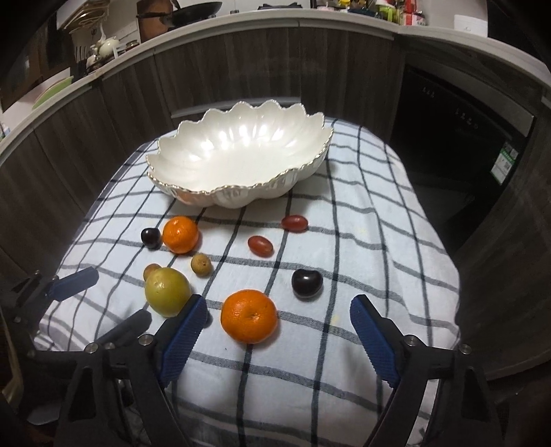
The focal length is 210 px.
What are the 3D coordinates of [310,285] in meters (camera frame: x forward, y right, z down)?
(0.182, 0.028, 0.043)

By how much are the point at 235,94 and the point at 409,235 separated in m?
0.826

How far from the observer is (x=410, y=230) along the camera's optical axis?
226 millimetres

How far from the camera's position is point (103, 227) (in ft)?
0.887

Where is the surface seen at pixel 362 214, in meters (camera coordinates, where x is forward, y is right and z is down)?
(0.250, 0.105, -0.029)

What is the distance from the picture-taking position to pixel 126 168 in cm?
37.1

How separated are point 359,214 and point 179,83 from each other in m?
0.895

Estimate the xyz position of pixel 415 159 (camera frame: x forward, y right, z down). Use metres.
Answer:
(0.597, 0.482, -0.273)

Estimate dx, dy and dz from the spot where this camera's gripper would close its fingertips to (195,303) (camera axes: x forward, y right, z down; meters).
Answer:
(-0.029, -0.044, -0.002)

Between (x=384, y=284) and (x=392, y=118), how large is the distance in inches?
33.32

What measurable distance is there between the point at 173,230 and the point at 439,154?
66.8 centimetres

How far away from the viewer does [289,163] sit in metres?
0.319

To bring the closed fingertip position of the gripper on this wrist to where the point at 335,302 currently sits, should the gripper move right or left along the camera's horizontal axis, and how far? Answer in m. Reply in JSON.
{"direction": "right", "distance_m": 0.052}

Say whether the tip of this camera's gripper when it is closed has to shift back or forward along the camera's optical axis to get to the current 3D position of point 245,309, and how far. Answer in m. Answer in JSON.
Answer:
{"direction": "forward", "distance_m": 0.025}

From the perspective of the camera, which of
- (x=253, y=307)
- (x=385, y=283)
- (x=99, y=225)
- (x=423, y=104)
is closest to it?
(x=253, y=307)

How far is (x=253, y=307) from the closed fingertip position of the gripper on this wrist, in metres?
0.038

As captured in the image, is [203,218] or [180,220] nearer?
[180,220]

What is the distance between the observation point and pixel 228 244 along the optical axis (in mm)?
240

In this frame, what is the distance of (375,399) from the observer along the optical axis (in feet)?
0.400

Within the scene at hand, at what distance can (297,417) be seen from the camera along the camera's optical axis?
12.4 centimetres

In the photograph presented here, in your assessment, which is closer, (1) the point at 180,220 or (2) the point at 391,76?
(1) the point at 180,220

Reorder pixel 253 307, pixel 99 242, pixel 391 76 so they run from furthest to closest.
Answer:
pixel 391 76, pixel 99 242, pixel 253 307

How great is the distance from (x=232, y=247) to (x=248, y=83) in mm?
755

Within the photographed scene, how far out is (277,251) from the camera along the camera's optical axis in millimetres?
230

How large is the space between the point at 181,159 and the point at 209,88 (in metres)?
0.597

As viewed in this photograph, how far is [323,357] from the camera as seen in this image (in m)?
0.157
